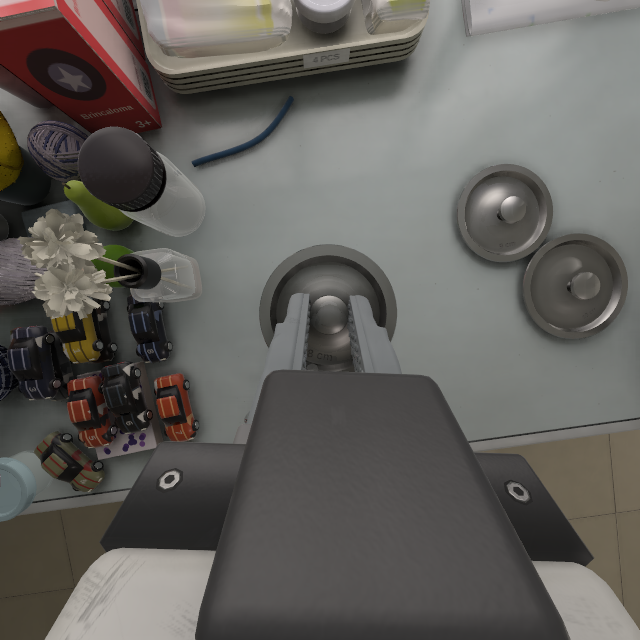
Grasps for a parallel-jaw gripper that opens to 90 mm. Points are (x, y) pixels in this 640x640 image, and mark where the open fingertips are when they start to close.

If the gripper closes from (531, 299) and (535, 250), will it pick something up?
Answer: No

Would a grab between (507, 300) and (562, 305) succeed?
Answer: No

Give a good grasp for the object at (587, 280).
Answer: [[573, 261], [574, 310]]

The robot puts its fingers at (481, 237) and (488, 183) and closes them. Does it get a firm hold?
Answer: No

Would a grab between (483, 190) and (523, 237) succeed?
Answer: Yes

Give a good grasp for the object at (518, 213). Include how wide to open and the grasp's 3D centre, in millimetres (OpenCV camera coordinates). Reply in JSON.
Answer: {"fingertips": [[494, 191], [513, 235]], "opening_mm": 47, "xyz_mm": [179, -104, 273]}

